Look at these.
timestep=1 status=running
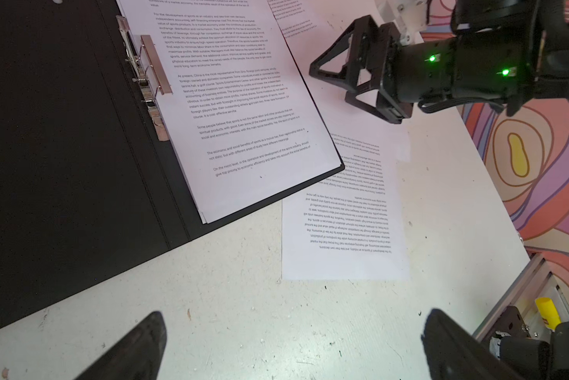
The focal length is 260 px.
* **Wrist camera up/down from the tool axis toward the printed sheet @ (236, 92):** Up.
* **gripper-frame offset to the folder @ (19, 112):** Left 237 mm, up 35 mm, forward 170 mm.
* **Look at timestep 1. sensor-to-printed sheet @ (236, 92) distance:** 343 mm.
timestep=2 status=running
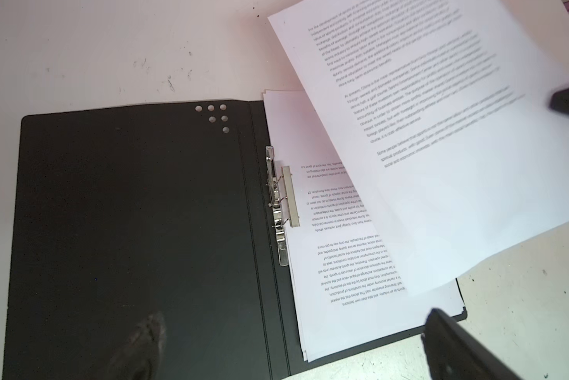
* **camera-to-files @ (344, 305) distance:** 305 mm.
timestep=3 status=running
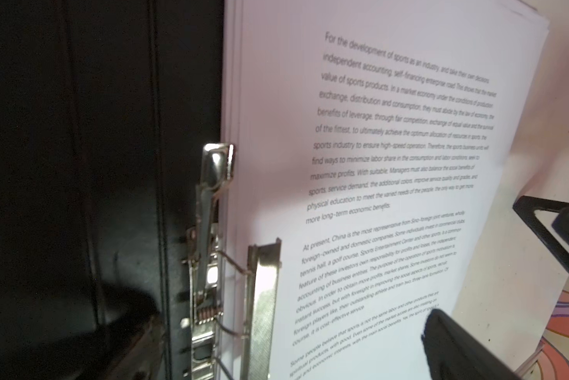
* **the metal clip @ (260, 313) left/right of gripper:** Left.
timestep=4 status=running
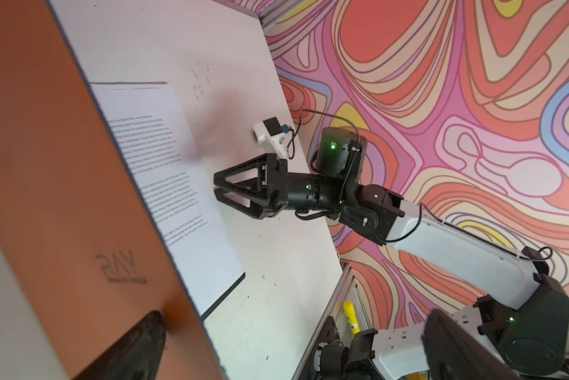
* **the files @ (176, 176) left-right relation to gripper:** Left.
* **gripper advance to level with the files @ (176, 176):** 281 mm.
